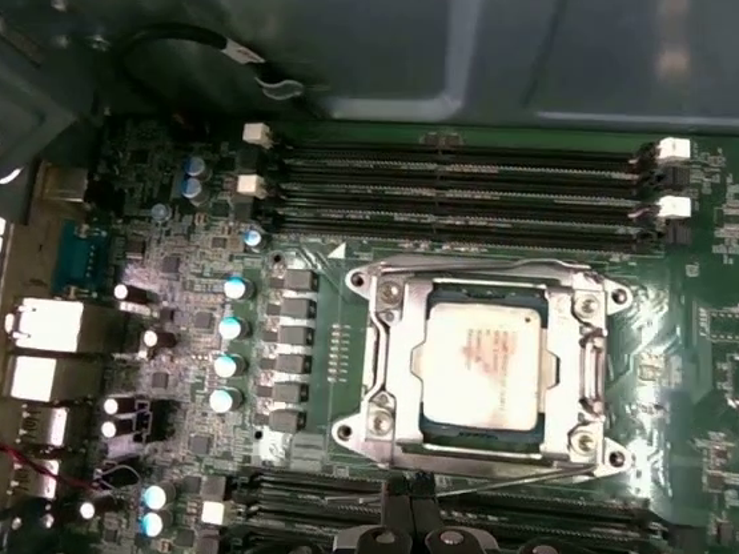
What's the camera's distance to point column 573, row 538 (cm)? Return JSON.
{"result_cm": 17}
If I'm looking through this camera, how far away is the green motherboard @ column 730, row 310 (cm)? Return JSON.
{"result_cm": 18}
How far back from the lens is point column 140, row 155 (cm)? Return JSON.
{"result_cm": 22}
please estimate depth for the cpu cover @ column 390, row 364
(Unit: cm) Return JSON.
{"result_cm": 19}
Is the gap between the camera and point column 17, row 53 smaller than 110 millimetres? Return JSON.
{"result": false}
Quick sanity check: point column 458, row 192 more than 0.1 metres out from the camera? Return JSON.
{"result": true}
